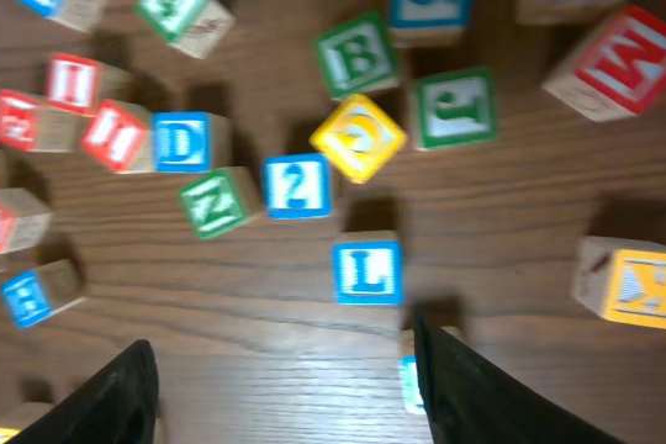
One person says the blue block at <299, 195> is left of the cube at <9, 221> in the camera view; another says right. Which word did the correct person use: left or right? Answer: right
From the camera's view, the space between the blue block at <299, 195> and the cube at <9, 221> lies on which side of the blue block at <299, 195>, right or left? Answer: left
